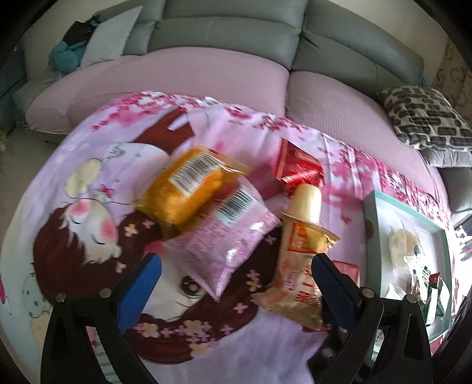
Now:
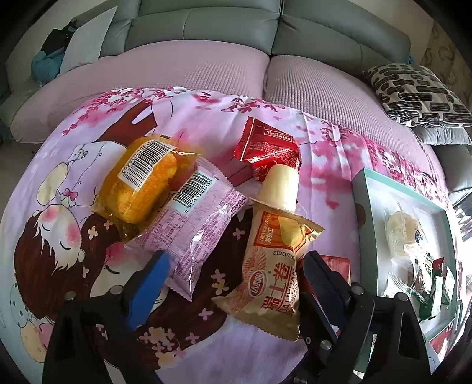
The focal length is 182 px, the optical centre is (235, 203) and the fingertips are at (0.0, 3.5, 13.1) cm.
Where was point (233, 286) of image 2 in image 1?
[265, 284]
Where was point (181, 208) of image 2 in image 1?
[224, 219]
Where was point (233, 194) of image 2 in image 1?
[268, 215]
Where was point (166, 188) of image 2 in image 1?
[210, 198]
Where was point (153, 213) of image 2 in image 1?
[195, 218]
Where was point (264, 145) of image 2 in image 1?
[296, 166]
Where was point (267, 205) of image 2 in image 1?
[297, 218]
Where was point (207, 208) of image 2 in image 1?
[247, 223]
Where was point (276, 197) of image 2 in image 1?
[304, 212]
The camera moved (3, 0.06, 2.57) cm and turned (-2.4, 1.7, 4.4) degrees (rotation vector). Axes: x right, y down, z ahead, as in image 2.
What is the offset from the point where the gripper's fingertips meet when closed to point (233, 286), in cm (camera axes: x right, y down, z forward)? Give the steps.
In image 1: (265, 284)
Lens distortion: too large to triangulate
Depth by eye ≈ 13.4 cm
Right of the camera ≈ -0.1 cm
Down from the camera ≈ 6.6 cm
Offset = (right, down, depth) − fingertips = (-0.1, 6.6, 13.4) − (0.0, 3.5, 13.1) = (-0.1, 3.1, 0.3) cm
Between the fingers? no
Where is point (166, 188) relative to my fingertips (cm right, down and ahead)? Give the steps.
In image 1: (210, 198)
Lens distortion: too large to triangulate
Depth by eye ≈ 13.9 cm
Right of the camera ≈ -5.5 cm
Down from the camera ≈ -1.2 cm
Offset = (right, down, depth) − fingertips = (-5.5, -1.2, 13.9) − (0.0, 3.5, 13.1) = (-5.5, -4.7, 0.8) cm
Between the fingers? no
